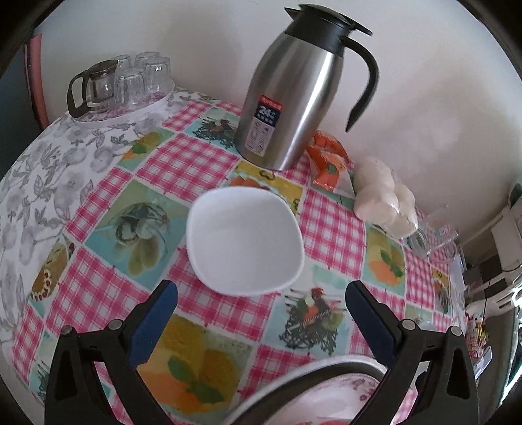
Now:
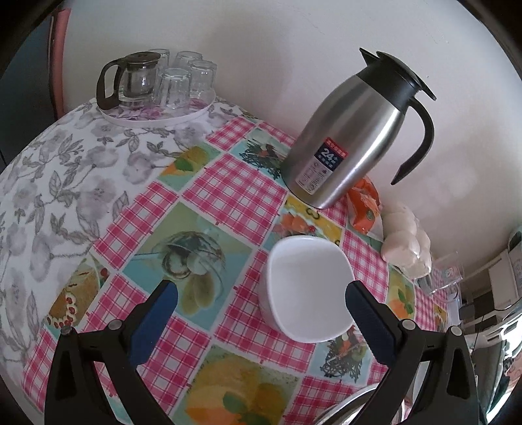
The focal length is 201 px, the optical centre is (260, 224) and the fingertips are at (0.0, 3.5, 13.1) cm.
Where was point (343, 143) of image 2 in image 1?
[278, 97]
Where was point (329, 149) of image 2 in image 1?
[265, 106]
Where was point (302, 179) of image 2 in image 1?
[250, 142]
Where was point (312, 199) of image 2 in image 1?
[265, 161]
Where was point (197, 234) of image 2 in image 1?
[146, 204]
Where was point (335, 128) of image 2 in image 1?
[271, 86]
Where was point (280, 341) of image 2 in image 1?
[226, 303]
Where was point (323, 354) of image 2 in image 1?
[281, 320]
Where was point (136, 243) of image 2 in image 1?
[97, 219]
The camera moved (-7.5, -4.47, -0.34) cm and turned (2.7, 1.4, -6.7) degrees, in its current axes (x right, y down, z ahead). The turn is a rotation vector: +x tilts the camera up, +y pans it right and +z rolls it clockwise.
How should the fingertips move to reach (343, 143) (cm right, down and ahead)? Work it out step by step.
Match in image 1: (278, 97)
Lens distortion: too large to triangulate
Depth by eye ≈ 23.5 cm
Right of the camera ≈ 11.2 cm
Down from the camera ≈ -10.9 cm
Offset = (right, down, depth) - fingertips = (11.2, -10.9, 23.5) - (0.0, 3.5, 13.1) = (11.2, -14.4, 10.4) cm
Between the fingers? no
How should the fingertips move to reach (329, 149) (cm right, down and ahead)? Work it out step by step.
Match in image 1: (265, 106)
Lens distortion: too large to triangulate
Depth by eye ≈ 25.0 cm
Right of the camera ≈ 9.5 cm
Down from the camera ≈ -10.3 cm
Offset = (right, down, depth) - fingertips = (9.5, -10.3, 25.0) - (0.0, 3.5, 13.1) = (9.5, -13.8, 11.9) cm
Between the fingers? no
